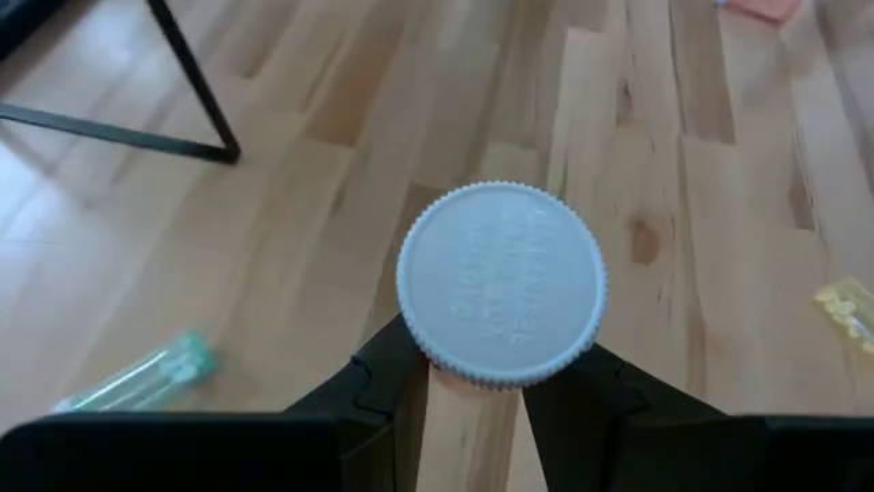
Input: Tell me how wide the white cap near column 501, row 274 is.
(A) 5.7 cm
(B) 3.4 cm
Output: (B)
